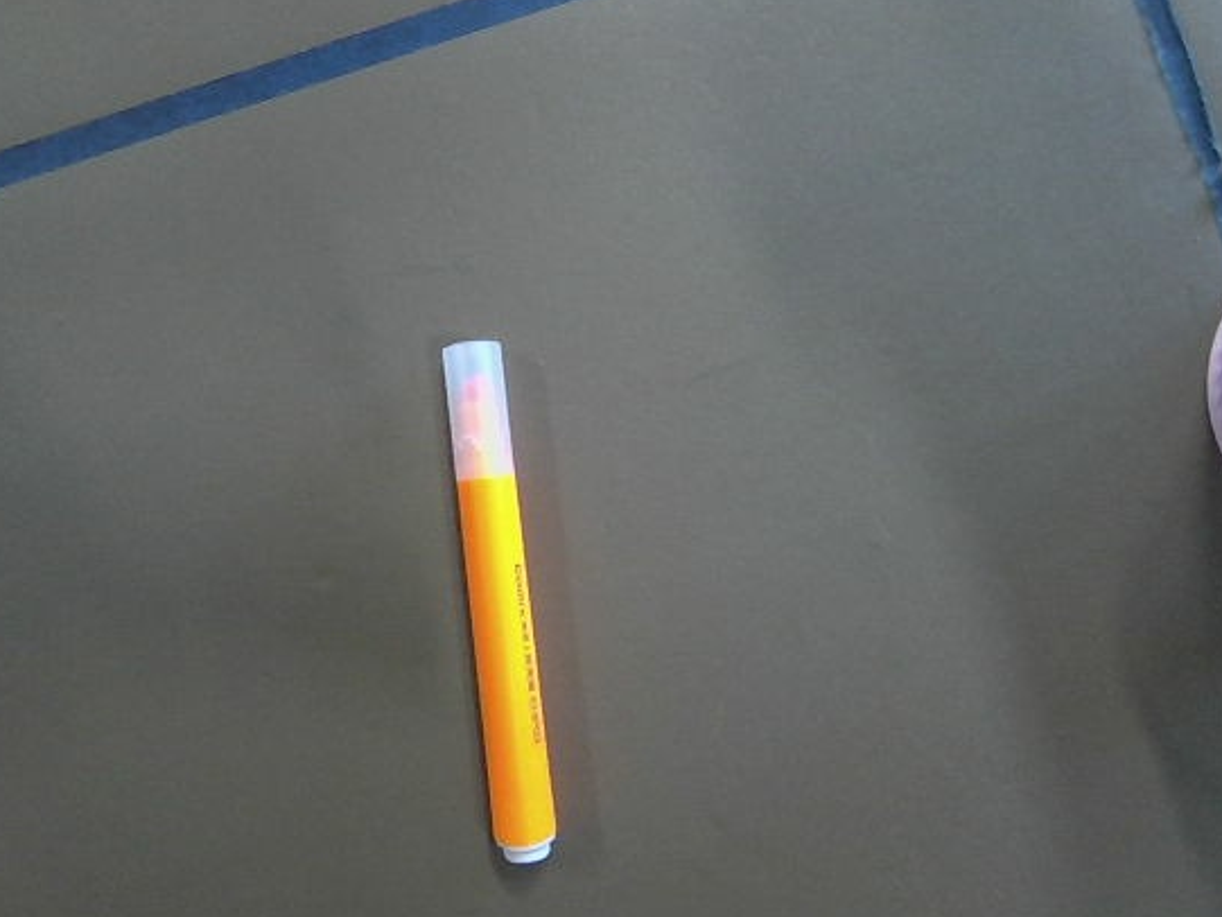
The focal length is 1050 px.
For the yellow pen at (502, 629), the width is 1.5 centimetres.
